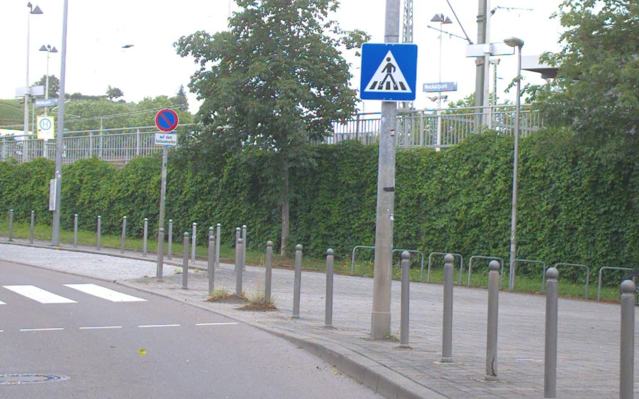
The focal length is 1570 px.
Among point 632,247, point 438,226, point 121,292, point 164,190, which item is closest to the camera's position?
point 121,292

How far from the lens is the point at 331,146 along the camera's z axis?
4670 centimetres

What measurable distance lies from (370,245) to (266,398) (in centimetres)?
3316

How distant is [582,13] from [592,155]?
4374mm

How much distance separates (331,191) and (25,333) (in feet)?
94.1

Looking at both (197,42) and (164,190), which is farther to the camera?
(164,190)

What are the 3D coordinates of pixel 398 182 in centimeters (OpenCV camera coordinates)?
(223, -49, 4455)

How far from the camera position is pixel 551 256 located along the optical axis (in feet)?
135

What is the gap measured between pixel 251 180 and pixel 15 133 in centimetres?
1150

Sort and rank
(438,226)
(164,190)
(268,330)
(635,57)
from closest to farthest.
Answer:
(268,330) → (635,57) → (438,226) → (164,190)

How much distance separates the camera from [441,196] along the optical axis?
43686 millimetres

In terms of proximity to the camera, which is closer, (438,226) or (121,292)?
(121,292)

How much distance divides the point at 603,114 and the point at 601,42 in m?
1.68

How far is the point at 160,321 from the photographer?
19.2 m

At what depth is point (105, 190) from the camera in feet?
173

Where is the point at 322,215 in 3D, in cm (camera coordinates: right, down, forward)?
(9, 47, 4616)

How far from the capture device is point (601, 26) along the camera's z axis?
1416 inches

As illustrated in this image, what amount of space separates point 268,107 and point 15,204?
53.0ft

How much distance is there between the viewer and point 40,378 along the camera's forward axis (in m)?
13.5

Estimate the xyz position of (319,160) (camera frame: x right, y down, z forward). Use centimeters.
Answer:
(0, -107, 4342)

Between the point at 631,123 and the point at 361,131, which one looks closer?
the point at 631,123

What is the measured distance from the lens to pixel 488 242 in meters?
42.6

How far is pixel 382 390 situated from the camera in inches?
495
